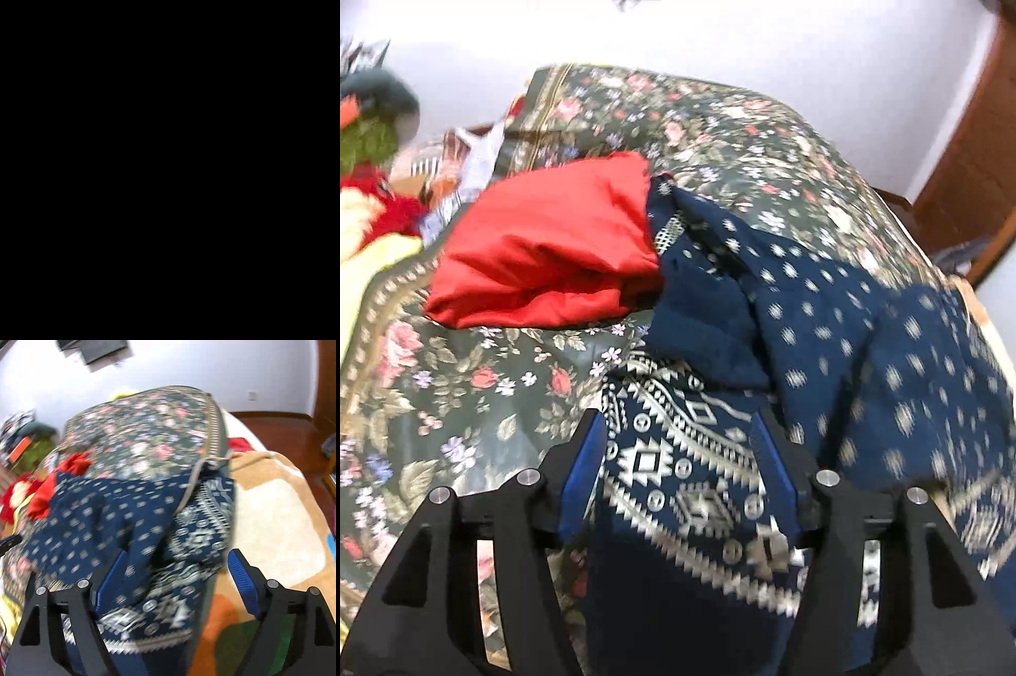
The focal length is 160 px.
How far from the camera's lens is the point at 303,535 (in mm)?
179

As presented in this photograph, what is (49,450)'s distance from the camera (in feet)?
4.566

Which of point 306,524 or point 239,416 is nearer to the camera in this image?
point 306,524

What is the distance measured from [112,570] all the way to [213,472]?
24.3 cm

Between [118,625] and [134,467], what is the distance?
0.315m

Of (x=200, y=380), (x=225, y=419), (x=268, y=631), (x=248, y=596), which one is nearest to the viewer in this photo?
(x=268, y=631)

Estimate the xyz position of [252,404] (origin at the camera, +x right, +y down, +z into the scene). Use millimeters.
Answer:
(856, -1089, 1223)

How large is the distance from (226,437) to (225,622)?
42.9 cm

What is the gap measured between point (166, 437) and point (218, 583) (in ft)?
1.178

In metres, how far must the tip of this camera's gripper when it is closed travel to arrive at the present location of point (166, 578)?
0.062

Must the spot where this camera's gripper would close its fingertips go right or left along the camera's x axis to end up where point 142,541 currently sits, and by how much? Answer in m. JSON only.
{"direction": "left", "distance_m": 0.041}

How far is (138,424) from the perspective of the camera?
1.679 feet

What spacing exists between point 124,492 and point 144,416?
38.7 cm

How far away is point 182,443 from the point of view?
38.2 cm

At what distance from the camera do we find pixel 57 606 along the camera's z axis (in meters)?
0.055

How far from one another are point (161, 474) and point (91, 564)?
21.7 cm

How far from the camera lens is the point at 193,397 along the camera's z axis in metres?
0.552

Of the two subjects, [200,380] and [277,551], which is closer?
[277,551]

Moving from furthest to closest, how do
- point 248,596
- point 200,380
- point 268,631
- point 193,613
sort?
point 200,380 → point 193,613 → point 248,596 → point 268,631

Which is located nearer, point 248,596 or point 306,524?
point 248,596

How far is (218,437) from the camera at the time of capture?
397 mm

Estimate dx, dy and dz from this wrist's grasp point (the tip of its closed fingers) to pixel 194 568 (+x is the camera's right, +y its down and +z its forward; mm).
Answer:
(22, 32, 45)

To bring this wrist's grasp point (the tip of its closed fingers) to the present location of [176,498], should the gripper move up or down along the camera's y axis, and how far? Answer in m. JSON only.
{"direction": "up", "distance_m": 0.052}

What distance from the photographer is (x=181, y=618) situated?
12.0cm

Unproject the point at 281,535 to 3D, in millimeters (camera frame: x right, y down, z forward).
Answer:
(168, 41, 190)

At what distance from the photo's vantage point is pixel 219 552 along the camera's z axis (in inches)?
6.86

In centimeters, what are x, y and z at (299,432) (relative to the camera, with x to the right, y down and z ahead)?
(130.5, -76.9, 105.1)
